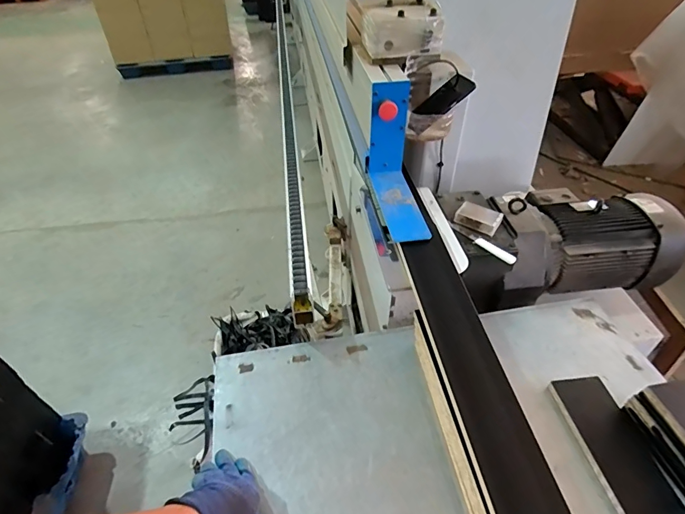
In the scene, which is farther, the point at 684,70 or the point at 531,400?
the point at 684,70

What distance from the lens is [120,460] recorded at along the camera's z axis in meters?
1.394

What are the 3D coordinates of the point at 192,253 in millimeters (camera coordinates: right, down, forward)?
(-793, -21, 2150)

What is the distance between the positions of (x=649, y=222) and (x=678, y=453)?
1.818 ft

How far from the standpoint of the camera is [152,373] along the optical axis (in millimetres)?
1621

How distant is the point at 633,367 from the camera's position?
30.15 inches

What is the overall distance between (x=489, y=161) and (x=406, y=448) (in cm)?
96.2

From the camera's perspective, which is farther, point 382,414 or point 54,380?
point 54,380

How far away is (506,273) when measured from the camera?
2.986 feet

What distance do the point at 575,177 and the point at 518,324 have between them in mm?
2128

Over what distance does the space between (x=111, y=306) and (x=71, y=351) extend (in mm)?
256

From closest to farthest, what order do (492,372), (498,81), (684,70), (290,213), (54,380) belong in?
(492,372) → (290,213) → (498,81) → (54,380) → (684,70)

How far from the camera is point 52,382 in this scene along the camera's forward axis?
160.4 centimetres

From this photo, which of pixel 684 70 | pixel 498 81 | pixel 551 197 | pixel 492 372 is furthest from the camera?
pixel 684 70

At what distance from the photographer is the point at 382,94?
0.882 m

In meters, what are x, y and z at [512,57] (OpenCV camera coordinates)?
(0.460, -0.542, 1.135)

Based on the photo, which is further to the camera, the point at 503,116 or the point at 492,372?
the point at 503,116

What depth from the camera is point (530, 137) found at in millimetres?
1290

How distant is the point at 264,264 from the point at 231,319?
1.880ft

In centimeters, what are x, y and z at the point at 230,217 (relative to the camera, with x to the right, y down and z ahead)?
(-63.9, -22.4, 233.1)

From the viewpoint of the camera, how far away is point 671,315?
107.3 cm

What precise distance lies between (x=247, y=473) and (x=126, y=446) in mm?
1069

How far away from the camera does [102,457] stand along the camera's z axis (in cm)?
141.0
